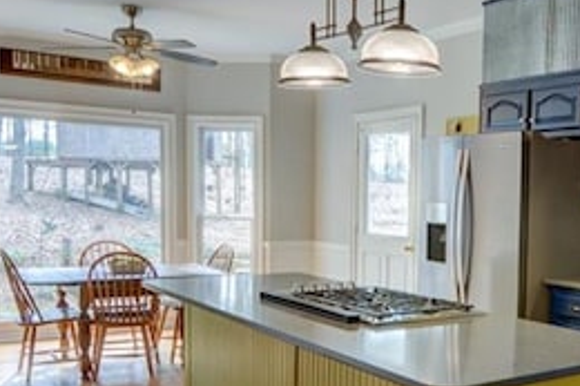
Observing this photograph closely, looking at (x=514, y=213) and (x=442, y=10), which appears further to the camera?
(x=442, y=10)

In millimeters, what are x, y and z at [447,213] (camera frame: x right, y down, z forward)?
(945, 118, 4228)

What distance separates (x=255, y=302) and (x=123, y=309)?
2506mm

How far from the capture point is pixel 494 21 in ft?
15.5

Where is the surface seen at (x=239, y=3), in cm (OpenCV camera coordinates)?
(-30, -129, 531)

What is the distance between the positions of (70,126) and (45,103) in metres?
0.27

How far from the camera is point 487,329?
2.38 m

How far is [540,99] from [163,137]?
399 centimetres

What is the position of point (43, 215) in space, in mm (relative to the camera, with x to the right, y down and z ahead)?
(-2099, 228, 6877)

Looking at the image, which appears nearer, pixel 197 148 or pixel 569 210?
pixel 569 210

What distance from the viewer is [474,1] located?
15.8ft

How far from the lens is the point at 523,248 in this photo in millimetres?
3745

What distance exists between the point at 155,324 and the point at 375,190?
224 centimetres

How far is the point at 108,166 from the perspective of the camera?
7.11 metres

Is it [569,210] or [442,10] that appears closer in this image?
[569,210]

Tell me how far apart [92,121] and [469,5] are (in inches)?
146

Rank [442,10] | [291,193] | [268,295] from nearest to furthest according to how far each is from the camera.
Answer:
1. [268,295]
2. [442,10]
3. [291,193]

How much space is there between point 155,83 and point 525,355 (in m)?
5.80

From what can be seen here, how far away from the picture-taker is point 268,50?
702cm

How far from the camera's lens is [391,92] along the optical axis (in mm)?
6207

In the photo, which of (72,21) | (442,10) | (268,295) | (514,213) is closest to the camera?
(268,295)

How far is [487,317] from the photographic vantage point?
261 centimetres

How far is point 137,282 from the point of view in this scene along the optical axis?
525 cm
